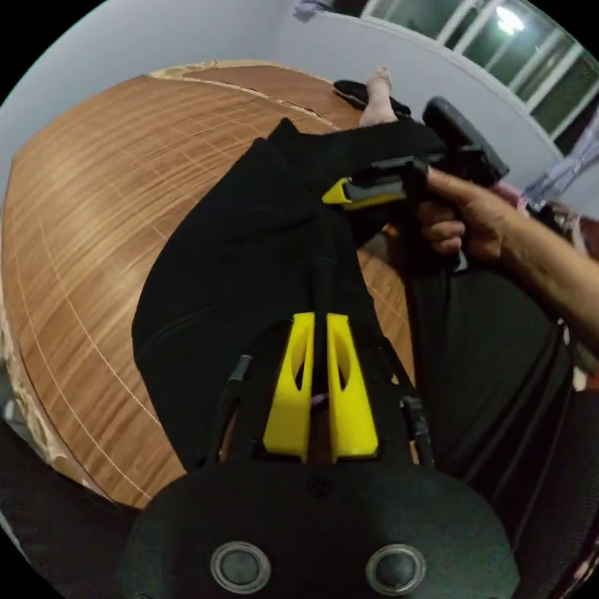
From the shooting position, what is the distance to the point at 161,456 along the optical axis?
0.502ft

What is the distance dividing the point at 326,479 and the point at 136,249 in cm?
32.0

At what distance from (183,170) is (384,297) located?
41.0 centimetres

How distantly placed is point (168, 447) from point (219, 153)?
1.574 feet

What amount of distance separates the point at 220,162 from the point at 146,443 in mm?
442

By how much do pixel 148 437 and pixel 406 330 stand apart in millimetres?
359

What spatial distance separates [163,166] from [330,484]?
0.485 m

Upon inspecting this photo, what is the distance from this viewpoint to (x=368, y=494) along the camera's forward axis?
38 mm

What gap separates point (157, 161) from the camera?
320mm

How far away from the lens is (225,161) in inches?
13.82

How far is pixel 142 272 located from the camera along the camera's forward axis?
9.02 inches

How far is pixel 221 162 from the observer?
13.69 inches

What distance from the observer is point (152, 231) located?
25.6 cm

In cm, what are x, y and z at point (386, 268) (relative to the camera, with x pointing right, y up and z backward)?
(14.1, 5.2, -33.0)

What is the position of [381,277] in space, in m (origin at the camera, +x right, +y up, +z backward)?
(0.127, 0.037, -0.319)

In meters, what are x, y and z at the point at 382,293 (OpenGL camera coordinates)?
(0.125, 0.011, -0.307)

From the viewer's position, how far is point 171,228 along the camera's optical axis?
266mm

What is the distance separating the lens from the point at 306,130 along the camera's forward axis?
18.97 inches
